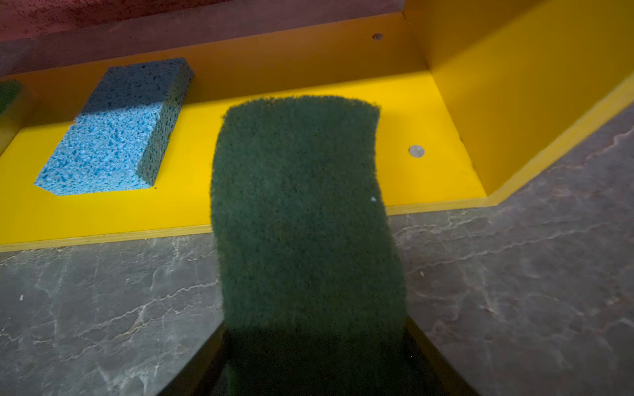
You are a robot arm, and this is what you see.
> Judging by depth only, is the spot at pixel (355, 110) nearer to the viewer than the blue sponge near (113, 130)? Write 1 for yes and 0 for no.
1
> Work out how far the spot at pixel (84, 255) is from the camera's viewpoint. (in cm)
15.3 cm.
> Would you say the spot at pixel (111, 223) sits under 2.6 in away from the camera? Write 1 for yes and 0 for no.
0
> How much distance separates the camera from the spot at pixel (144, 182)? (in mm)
153 mm.
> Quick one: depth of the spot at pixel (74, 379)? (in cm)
12.0 cm.
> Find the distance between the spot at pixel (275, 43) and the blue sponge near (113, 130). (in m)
0.157 m.
